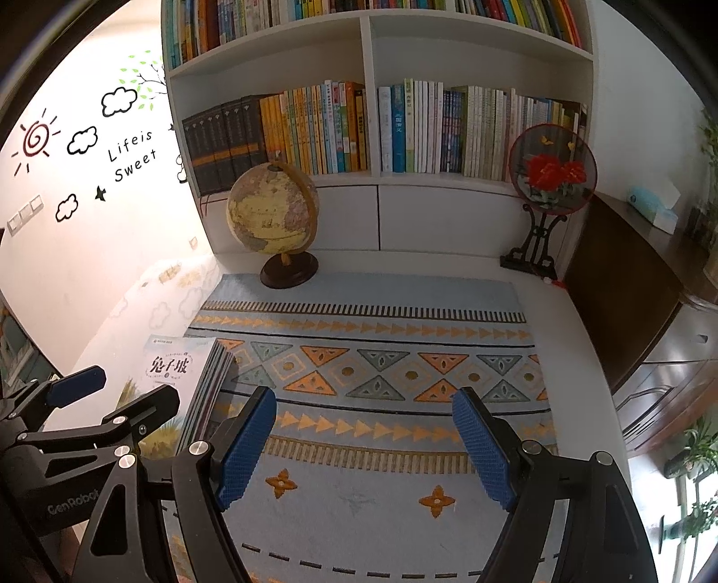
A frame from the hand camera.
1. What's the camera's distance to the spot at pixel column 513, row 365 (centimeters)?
40.8
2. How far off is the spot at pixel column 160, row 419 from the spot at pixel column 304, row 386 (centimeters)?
31.3
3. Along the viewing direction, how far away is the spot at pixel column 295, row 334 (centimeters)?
49.0
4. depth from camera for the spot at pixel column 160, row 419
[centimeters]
10.4
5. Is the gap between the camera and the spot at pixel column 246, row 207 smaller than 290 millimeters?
No.
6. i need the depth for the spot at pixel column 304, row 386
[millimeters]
412
